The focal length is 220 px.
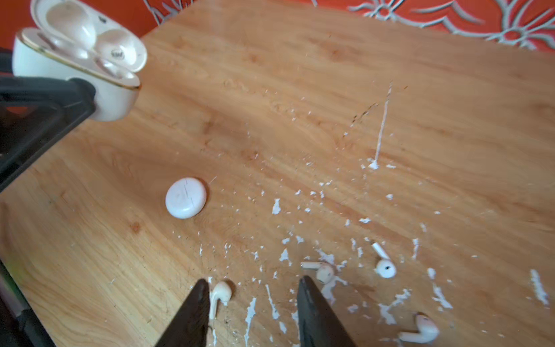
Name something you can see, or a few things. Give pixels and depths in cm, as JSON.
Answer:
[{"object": "desk among white paint flecks", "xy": [275, 205], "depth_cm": 28.1}]

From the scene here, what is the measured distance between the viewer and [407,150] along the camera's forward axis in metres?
0.32

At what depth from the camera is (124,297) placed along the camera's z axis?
226 millimetres

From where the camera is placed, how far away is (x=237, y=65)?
0.43 meters

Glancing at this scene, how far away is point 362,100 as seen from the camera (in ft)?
1.23

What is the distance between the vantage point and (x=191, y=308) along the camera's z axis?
0.07 m

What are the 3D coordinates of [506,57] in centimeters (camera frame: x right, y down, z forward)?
(39.4, -18.9, 42.3)

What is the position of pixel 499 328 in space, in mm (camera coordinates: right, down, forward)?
(193, 126, 227)

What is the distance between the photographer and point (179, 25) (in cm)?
51.5

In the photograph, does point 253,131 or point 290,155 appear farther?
point 253,131

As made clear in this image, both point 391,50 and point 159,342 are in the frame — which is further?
point 391,50

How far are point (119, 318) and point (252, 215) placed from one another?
0.17 metres

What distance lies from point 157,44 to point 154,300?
19.50 inches

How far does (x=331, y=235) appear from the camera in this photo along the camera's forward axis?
0.866 feet

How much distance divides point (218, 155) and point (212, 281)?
156 mm

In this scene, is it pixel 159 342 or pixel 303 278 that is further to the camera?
pixel 303 278

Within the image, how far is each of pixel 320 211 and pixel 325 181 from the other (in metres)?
0.04

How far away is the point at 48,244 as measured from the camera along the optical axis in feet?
0.82
